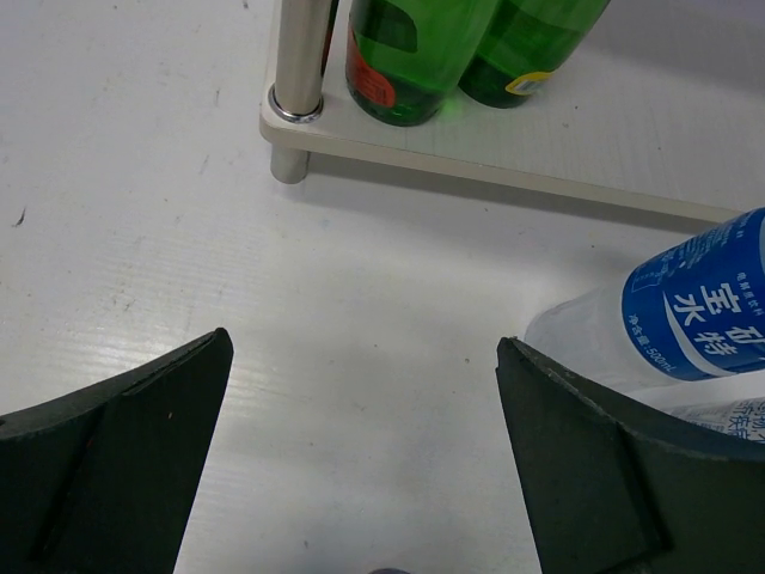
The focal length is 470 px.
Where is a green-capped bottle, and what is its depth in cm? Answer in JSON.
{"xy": [410, 47], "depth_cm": 22.0}
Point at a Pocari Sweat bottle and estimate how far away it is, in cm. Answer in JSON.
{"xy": [681, 319], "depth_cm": 20.2}
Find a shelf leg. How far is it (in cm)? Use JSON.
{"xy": [306, 23], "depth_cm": 20.4}
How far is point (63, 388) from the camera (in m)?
0.244
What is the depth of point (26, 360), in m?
0.244
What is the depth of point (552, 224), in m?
0.359
